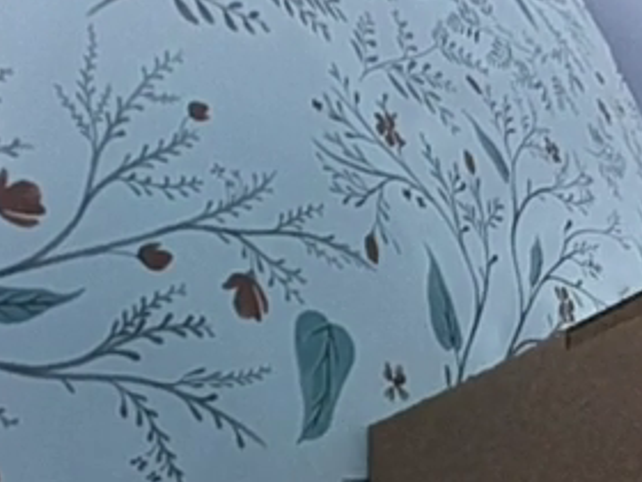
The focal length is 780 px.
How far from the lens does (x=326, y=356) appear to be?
182mm

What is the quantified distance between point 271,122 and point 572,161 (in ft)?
0.702

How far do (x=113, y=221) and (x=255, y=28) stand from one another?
0.290 feet

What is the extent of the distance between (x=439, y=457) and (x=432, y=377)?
0.048 metres

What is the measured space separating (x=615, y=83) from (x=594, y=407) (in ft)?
1.417

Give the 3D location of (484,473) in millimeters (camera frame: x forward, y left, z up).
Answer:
(151, -33, -47)

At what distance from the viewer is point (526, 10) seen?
0.423 meters

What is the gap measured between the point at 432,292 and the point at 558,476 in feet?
0.312

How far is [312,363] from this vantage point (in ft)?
0.582

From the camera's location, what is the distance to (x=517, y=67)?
0.364 metres

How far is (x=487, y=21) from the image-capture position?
361mm

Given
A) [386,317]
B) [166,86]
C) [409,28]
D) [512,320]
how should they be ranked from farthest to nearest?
[409,28]
[512,320]
[386,317]
[166,86]

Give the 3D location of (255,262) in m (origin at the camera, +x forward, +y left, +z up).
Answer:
(0.177, 0.015, -0.005)

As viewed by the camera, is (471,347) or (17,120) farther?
(471,347)

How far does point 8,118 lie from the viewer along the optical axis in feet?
0.469

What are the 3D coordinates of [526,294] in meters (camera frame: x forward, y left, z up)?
(0.272, -0.073, -0.019)

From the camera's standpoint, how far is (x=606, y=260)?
13.89 inches

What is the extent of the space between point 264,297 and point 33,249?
0.057 metres

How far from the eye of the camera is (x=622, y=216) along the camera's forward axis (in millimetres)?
401

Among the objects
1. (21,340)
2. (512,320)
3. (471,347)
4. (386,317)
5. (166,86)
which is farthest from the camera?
(512,320)

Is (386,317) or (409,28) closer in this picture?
(386,317)

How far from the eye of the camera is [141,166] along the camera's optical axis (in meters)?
0.164

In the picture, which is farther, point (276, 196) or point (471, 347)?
point (471, 347)
